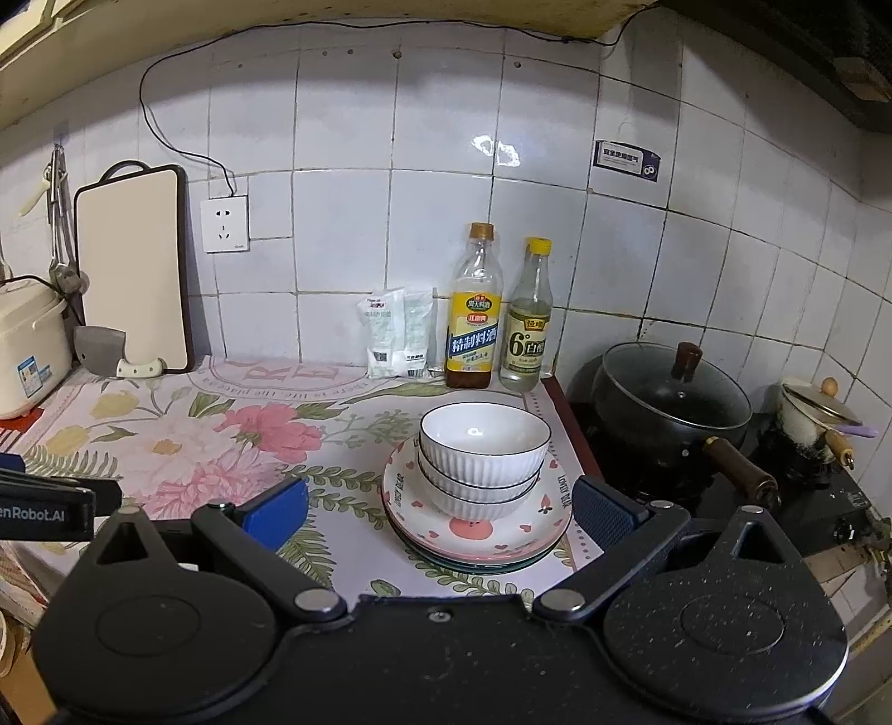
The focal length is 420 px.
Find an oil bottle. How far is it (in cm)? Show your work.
Location: (475, 305)
Endpoints: (451, 303), (500, 308)
Apparent size = √((500 − 451)² + (308 − 303)²) = 49 px
Physical size ≈ 7.5 cm
Depth = focal length × physical size ÷ apparent size = 420 × 7.5 ÷ 49 = 64.3 cm
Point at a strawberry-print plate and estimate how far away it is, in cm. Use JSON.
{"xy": [512, 540], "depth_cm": 38.8}
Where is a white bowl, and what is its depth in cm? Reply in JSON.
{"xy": [497, 439], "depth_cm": 41.4}
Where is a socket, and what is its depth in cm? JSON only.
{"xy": [224, 217], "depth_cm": 57.5}
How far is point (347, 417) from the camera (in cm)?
59.0
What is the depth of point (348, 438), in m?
0.550
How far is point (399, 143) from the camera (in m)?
0.539
